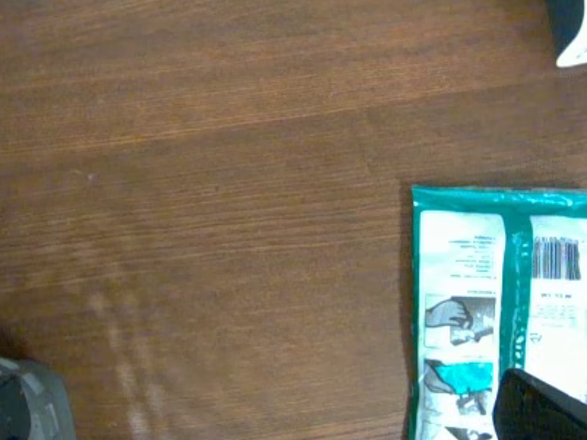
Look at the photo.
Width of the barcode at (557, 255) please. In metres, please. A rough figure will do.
Probably around 0.03 m.
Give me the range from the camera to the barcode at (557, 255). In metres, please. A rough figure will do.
0.34 m.
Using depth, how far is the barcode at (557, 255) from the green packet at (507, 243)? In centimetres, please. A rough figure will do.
4 cm
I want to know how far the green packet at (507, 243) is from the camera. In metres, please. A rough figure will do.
Its depth is about 0.35 m.
